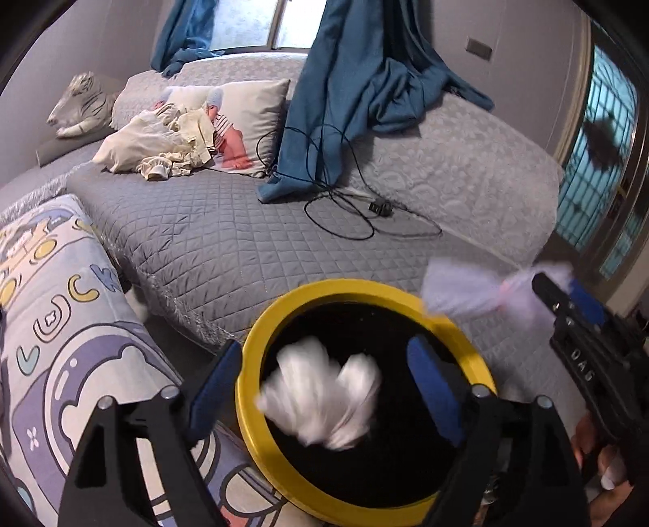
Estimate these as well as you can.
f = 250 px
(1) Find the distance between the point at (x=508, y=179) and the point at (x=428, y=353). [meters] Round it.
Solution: Estimated: 0.85 m.
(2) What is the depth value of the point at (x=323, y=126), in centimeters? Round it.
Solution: It's 72 cm away.
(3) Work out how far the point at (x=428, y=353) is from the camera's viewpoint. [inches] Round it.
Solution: Roughly 4 in.
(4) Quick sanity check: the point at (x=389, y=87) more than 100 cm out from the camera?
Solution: No.
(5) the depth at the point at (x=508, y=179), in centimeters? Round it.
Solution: About 62 cm.
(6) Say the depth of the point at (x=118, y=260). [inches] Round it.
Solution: 20 in from the camera.
